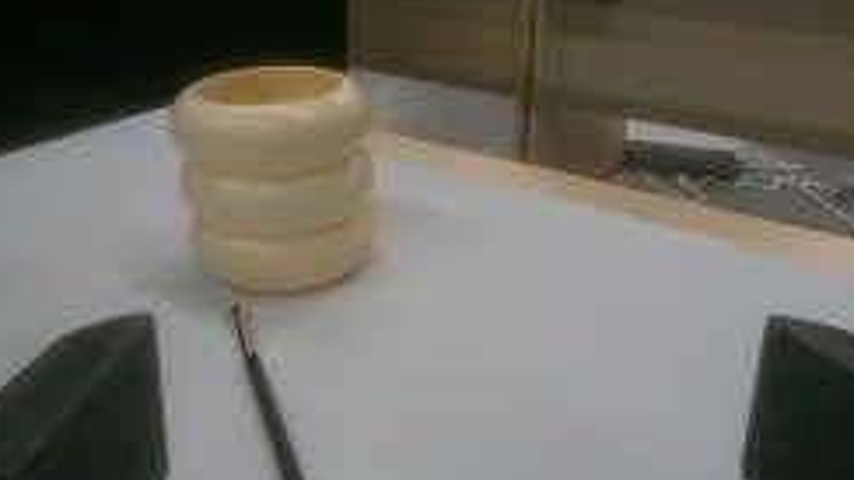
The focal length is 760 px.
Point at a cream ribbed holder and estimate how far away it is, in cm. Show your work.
Position in the image: (267, 124)
Opposite edges: (183, 185), (371, 174)
Size in pixels = sqrt((371 - 183)^2 + (185 - 174)^2) = 188 px
Real size ≈ 9.6 cm
Depth = focal length * real size / size in pixels = 760 * 9.6 / 188 = 38.8 cm
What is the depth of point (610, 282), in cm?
40.9
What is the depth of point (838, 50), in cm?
146.4
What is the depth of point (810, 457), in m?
0.085
